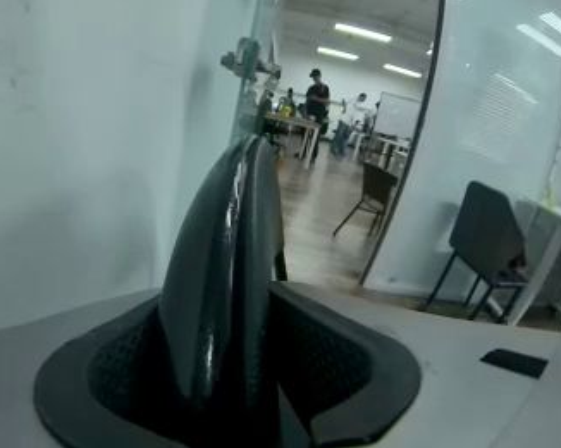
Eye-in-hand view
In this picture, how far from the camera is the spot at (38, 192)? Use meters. Its depth is about 0.173 meters.
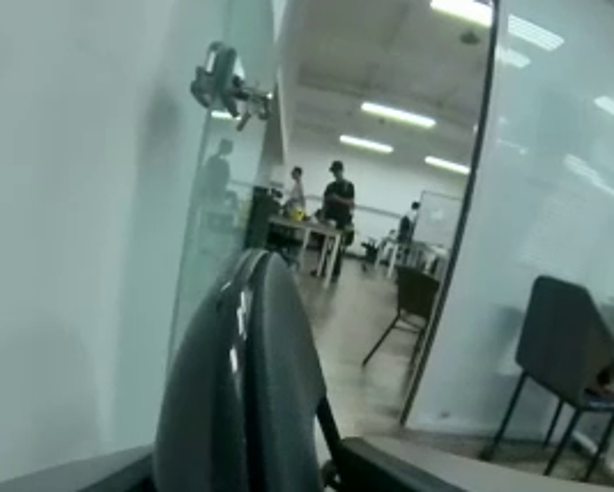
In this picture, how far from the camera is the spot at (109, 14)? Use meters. Its depth is about 0.342 meters.
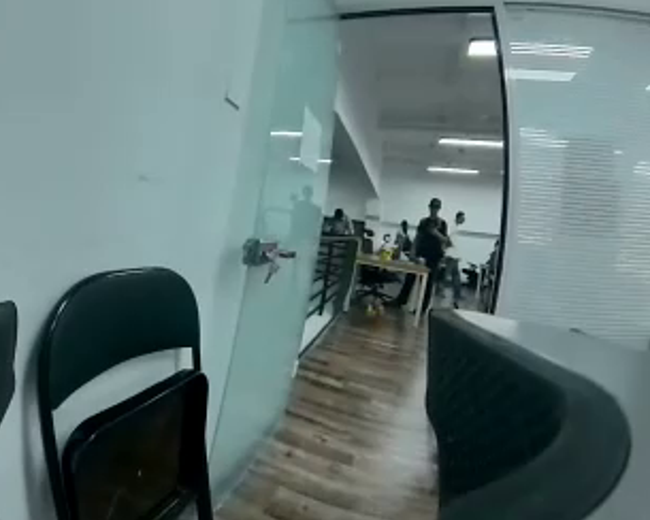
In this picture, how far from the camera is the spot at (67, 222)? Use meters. Its depth is about 0.412 meters.
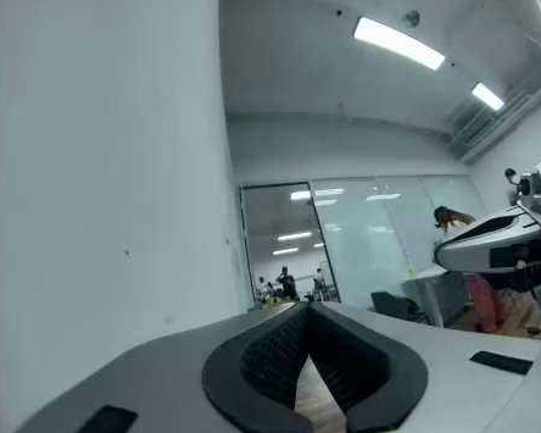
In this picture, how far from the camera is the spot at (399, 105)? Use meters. Its depth is about 2.320 meters.
